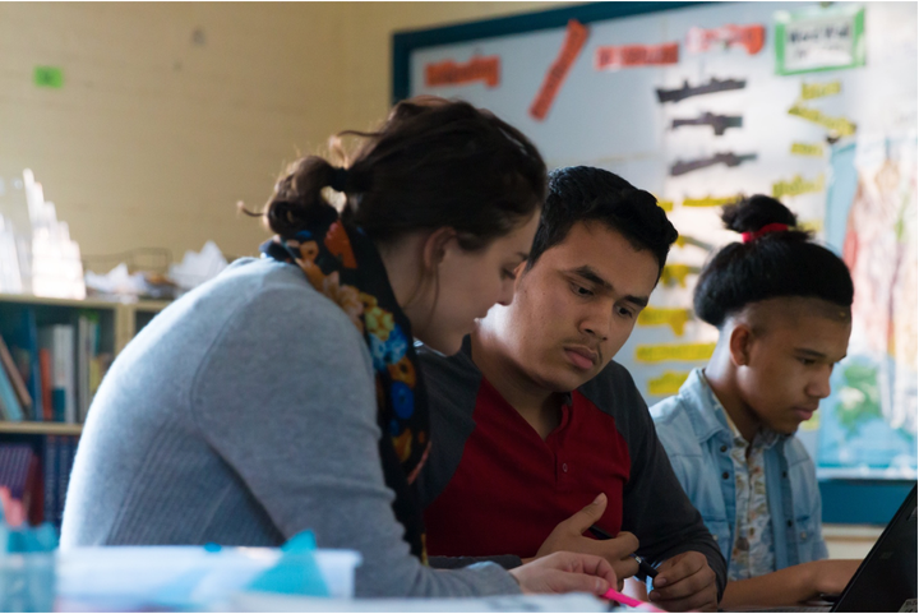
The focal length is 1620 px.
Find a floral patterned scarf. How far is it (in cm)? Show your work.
Location: (384, 341)
Edge pixels: (323, 206), (425, 563)
Span in the image = √((425 − 323)² + (563 − 206)²) = 371 px
Physical span ≈ 42.3 cm
Depth = focal length × physical span ÷ span in the image = 1620 × 42.3 ÷ 371 = 184.7 cm
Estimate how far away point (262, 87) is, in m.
5.38
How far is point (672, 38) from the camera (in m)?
4.78
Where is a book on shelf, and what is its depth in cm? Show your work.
Location: (61, 369)
Edge pixels: (56, 324), (68, 423)
Span in the image = √((68 − 56)² + (423 − 324)²) = 100 px
Physical span ≈ 26.1 cm
Depth = focal length × physical span ÷ span in the image = 1620 × 26.1 ÷ 100 = 422.8 cm
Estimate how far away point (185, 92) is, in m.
5.13
